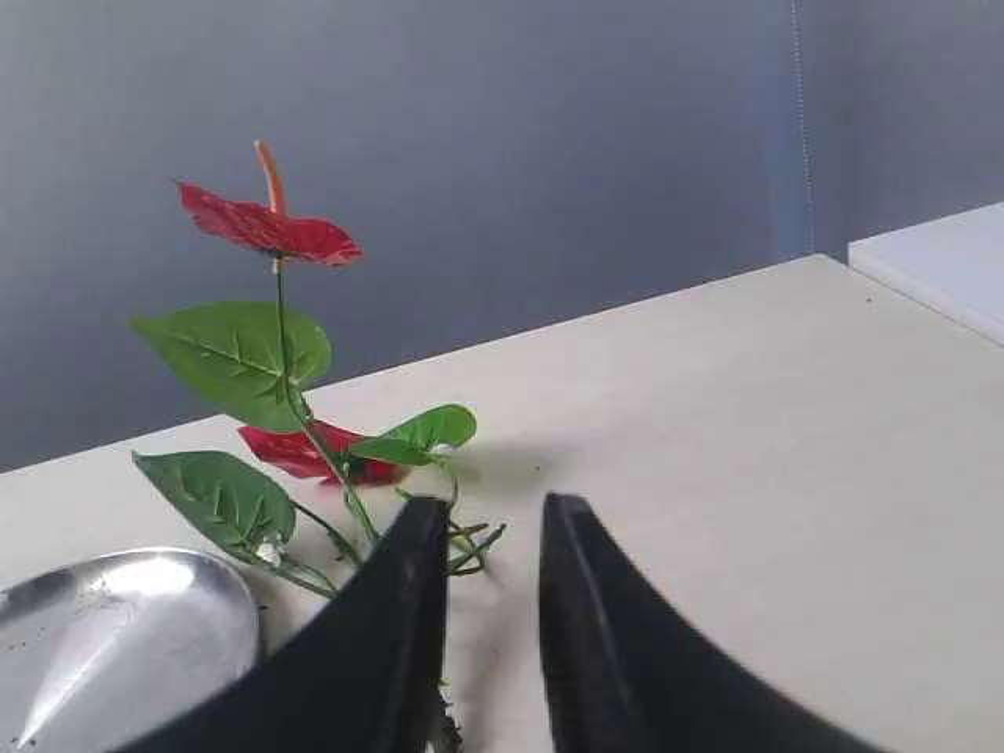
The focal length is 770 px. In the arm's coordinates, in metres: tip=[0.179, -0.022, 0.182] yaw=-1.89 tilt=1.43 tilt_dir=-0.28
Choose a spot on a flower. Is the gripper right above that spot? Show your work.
Flower: pixel (237, 353)
Where the gripper would land: below the image
Error right in the image ≈ -0.173 m
Error up in the image ≈ 0.297 m
Image right, in the arm's axes = (cos(yaw), sin(yaw)) = (cos(-1.89), sin(-1.89)) = (-0.314, -0.949)
Image up, in the arm's axes = (-sin(yaw), cos(yaw)) = (0.949, -0.314)
Move = error right × image right + error up × image up = -0.173 × (-0.314, -0.949) + 0.297 × (0.949, -0.314) = (0.336, 0.071) m
Target = tip + move = (0.179, -0.022) + (0.336, 0.071) = (0.515, 0.049) m
Length of the move = √(0.336² + 0.071²) = 0.343 m
Lined up (within 0.02 m)? 0.343 ≥ 0.02, so no
